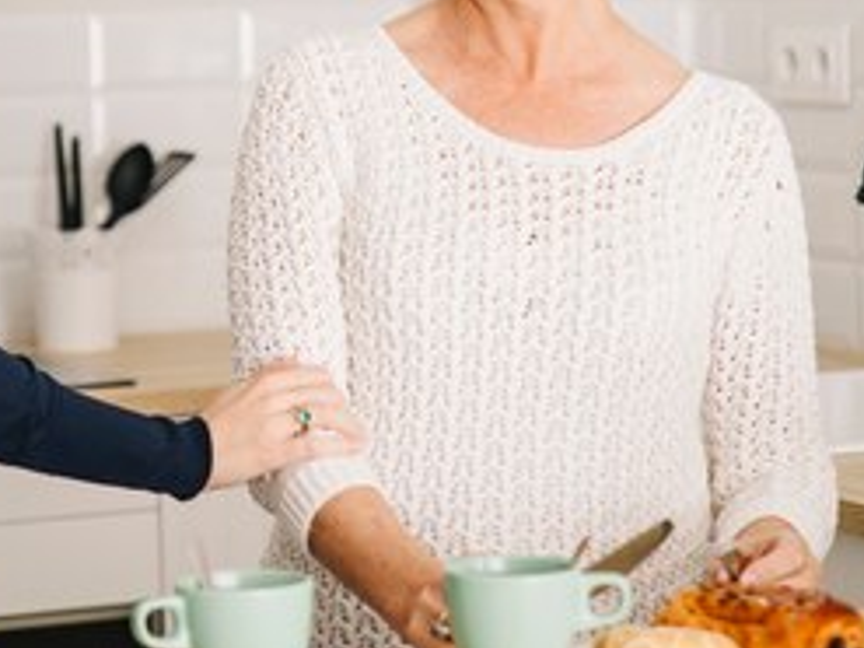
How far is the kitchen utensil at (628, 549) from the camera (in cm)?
202.9
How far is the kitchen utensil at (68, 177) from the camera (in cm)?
428.9
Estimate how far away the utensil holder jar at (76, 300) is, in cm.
422.3
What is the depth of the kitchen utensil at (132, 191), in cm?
431.6
